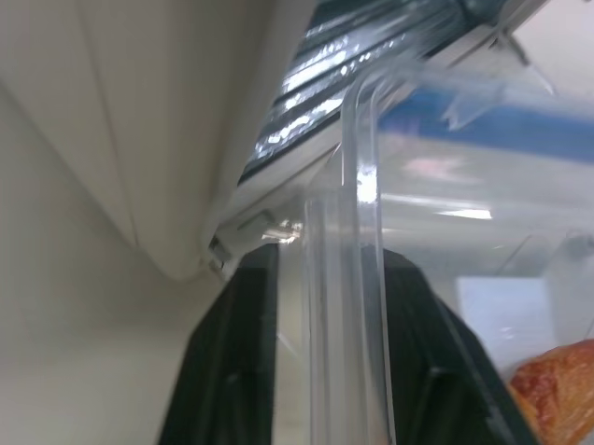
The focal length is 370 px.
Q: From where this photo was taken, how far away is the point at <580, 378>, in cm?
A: About 12.5cm from the camera.
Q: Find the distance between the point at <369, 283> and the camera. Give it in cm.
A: I'd estimate 7.8cm.
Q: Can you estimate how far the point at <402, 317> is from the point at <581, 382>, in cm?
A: It comes to 10.4cm.
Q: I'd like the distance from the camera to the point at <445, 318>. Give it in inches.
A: 2.7in from the camera.
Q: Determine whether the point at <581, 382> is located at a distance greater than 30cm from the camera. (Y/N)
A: N
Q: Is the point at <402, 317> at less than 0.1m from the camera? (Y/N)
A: Y
